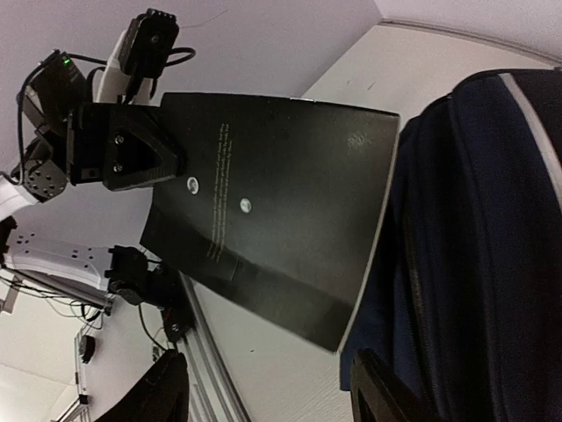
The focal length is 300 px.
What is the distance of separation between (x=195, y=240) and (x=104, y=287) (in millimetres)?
373

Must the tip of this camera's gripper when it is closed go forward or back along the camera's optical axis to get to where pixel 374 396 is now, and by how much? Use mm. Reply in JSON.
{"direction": "back", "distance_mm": 21}

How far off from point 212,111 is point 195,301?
451 mm

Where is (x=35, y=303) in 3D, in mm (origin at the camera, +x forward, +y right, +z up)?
(649, -682, -262)

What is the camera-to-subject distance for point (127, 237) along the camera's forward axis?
2.176 ft

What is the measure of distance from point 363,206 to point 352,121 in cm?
3.4

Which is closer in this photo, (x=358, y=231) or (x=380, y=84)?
(x=358, y=231)

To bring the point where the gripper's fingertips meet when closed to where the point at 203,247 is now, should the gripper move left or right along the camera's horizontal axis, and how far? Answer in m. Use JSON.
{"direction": "left", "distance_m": 0.045}

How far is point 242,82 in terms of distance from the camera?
0.59 meters

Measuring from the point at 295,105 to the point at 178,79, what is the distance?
1.628 feet

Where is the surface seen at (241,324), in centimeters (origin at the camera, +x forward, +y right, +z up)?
(45.0, -5.3, -17.7)

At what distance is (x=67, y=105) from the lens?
22.3cm

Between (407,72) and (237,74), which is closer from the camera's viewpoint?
(407,72)

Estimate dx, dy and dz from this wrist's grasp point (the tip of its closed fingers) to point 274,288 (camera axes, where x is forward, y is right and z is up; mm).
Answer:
(57, -2, 12)

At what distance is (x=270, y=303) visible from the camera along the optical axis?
0.15m

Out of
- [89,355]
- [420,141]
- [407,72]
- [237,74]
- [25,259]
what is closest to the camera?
[420,141]

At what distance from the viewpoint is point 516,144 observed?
0.396 ft

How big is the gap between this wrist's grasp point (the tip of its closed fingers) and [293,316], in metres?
0.05

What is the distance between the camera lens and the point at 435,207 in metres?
0.15

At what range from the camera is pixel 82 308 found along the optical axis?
0.71 m

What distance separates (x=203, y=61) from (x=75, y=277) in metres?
0.46

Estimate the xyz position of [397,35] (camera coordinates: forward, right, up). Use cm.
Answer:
(55.1, 26.9, 38.7)

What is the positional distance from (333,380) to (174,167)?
30.3 cm

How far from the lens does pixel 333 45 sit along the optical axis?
2.092 ft

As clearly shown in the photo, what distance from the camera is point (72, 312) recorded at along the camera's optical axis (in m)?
0.72

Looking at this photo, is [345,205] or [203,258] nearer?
[345,205]

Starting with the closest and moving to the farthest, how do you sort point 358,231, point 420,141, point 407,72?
point 358,231 → point 420,141 → point 407,72
